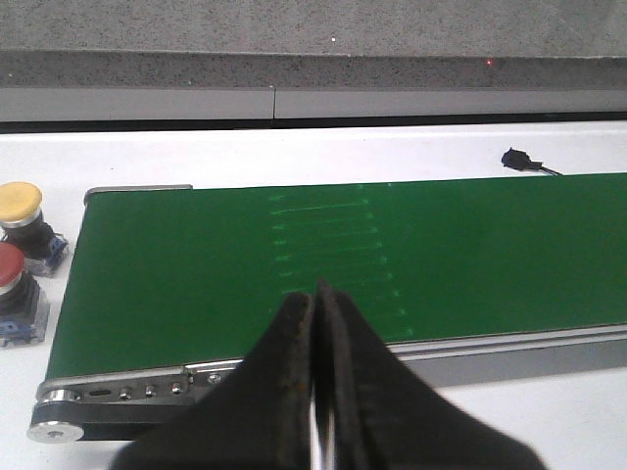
Operator: I wonder if the spot at pixel (231, 356) is further away from the camera than the spot at pixel (34, 81). (Y/N)
Robot: N
Operator: From where this photo was taken, how far away is the spot at pixel (596, 259) in metres?
Robot: The spot at pixel (596, 259) sits about 0.364 m away.
Operator: Depth reading at the spot at pixel (14, 16) in metres?
Robot: It's about 0.488 m away.
Operator: Can you tell if the spot at pixel (206, 108) is closer to the camera than the spot at pixel (489, 392)? (Y/N)
Robot: N
Operator: Give me the range from the camera to the spot at pixel (133, 86). I need it in metres.
Robot: Its depth is about 0.496 m.
